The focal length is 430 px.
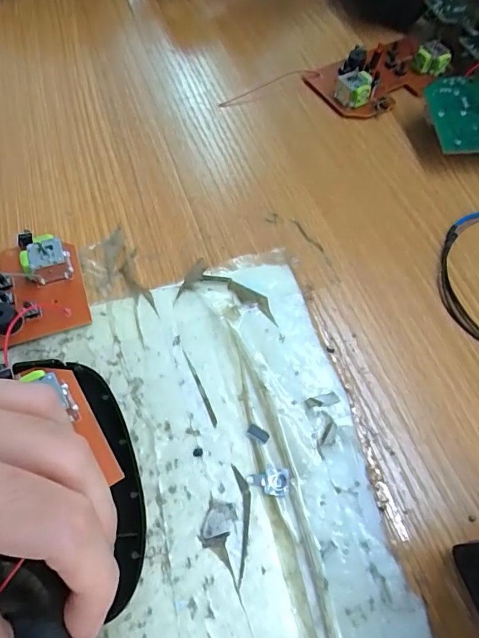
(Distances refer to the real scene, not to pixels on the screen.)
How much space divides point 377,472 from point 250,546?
57mm

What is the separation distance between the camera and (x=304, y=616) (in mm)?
147

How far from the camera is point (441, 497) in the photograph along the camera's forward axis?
0.168 meters

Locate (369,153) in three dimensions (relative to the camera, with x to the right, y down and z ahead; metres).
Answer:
(0.079, -0.100, 0.261)

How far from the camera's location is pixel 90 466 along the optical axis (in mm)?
126

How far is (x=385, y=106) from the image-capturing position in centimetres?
27.1

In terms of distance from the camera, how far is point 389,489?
6.64 inches

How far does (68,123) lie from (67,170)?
0.130ft

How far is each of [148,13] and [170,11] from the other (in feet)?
0.071

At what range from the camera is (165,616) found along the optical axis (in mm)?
147

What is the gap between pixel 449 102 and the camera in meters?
0.251

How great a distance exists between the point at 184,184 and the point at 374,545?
0.650 ft

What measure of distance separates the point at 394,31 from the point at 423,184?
14.8 centimetres

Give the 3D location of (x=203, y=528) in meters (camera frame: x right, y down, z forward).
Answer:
(-0.014, 0.078, 0.160)

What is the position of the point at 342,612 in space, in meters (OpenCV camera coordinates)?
(0.035, 0.101, 0.148)

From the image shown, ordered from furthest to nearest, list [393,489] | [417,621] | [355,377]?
1. [355,377]
2. [393,489]
3. [417,621]

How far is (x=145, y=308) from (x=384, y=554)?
14.1 centimetres

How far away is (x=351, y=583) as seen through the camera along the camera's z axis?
0.152 meters

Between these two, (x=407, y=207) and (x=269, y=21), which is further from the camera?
(x=269, y=21)

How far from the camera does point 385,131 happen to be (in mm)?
270

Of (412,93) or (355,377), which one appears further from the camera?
(412,93)

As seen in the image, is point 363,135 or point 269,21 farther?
point 269,21

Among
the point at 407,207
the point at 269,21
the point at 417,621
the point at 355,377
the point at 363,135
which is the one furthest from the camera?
the point at 269,21
